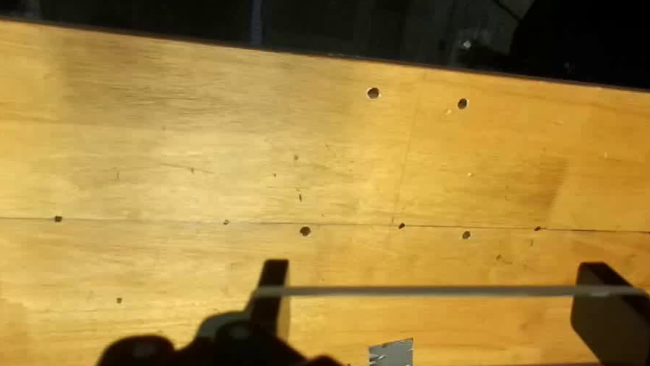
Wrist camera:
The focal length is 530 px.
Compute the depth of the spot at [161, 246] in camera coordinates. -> 45.1 centimeters.
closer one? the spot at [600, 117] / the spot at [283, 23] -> The spot at [600, 117].
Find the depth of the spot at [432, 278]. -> 53.2 centimeters.
